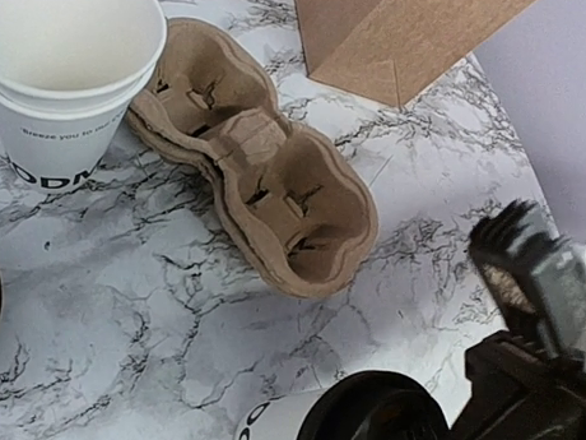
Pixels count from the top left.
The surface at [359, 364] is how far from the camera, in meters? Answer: Roughly 0.317 meters.
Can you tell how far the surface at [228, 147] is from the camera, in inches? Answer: Roughly 10.3 inches.
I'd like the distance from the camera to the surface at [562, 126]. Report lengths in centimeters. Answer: Roughly 60.2 centimeters.
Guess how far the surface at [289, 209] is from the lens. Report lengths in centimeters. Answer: Roughly 31.3 centimeters.
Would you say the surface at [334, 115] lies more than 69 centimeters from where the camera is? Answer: Nope.
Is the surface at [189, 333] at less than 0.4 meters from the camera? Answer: Yep.
